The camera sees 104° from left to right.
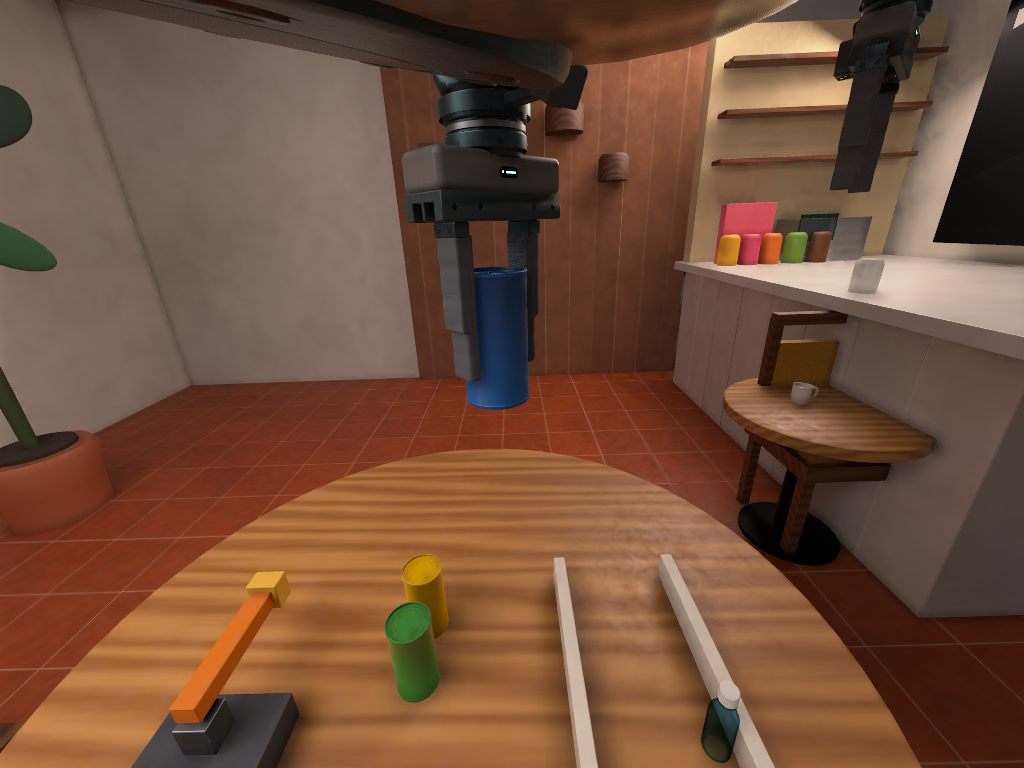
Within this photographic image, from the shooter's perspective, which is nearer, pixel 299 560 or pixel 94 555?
pixel 299 560

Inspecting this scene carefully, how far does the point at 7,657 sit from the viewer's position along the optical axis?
145.4 centimetres

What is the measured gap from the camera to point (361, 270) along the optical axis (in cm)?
367.0

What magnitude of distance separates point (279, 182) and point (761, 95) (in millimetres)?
3802

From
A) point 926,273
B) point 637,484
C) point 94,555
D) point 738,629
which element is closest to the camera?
point 738,629

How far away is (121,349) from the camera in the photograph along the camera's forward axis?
3.372 metres

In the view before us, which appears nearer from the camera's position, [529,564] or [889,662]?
[529,564]

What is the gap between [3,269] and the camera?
2608mm

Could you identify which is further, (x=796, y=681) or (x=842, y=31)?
(x=842, y=31)

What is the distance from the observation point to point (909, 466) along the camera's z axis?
1.483 meters

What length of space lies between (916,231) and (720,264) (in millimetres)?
1581

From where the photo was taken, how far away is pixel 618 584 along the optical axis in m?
0.729

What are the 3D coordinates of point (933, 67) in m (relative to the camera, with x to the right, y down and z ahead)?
(2.934, -2.203, 2.792)

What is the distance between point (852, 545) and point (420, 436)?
2.454m

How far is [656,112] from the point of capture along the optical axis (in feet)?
10.388

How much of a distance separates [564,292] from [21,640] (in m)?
3.659

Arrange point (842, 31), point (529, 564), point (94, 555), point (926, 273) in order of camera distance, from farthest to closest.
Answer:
point (842, 31) > point (926, 273) > point (94, 555) > point (529, 564)

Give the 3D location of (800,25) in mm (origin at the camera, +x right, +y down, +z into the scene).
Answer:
(1946, -2418, 2705)

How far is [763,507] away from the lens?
6.589 feet

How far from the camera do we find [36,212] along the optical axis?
280.1 cm

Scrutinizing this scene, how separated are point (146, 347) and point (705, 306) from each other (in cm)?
478.0

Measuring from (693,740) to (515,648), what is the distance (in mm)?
256

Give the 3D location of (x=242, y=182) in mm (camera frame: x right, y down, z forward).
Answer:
(-2287, -1710, 3404)
